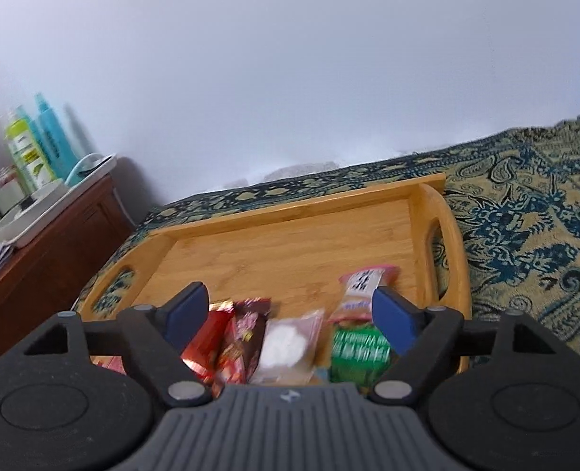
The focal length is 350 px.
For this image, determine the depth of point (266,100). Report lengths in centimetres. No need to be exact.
53 centimetres.
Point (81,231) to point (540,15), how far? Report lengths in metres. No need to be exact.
0.81 metres.
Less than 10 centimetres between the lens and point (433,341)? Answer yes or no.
Yes.
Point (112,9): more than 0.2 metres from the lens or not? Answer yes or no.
Yes.
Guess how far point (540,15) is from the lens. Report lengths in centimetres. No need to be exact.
34 centimetres.
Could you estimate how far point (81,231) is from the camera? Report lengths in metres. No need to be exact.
0.53 metres.
